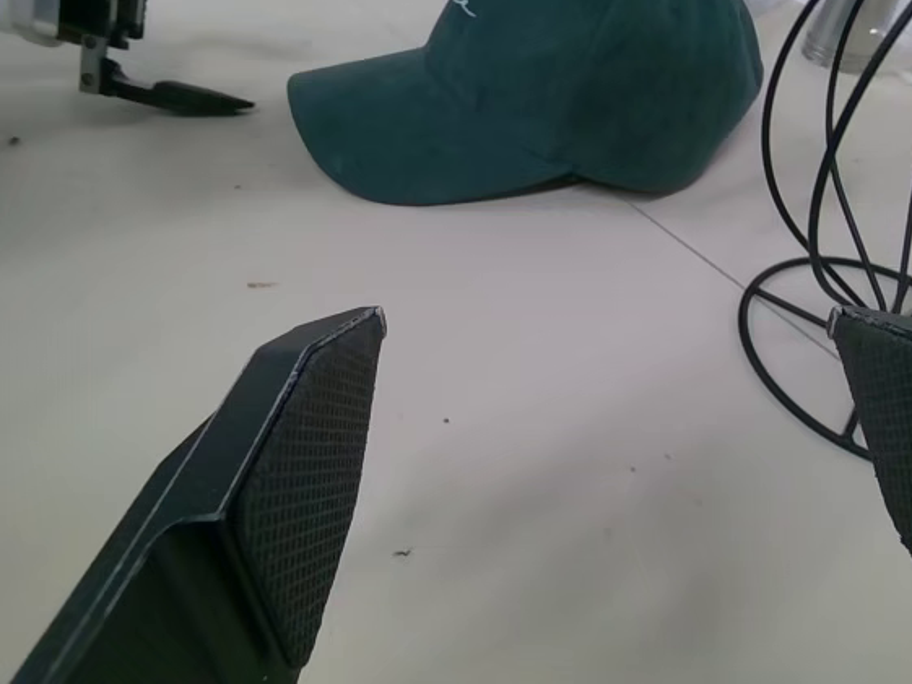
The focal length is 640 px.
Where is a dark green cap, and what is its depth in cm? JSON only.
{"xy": [590, 54], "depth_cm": 31.4}
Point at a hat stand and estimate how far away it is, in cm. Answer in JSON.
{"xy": [829, 270], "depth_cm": 30.5}
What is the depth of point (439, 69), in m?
0.361
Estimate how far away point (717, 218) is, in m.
0.334
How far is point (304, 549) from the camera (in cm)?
6.9
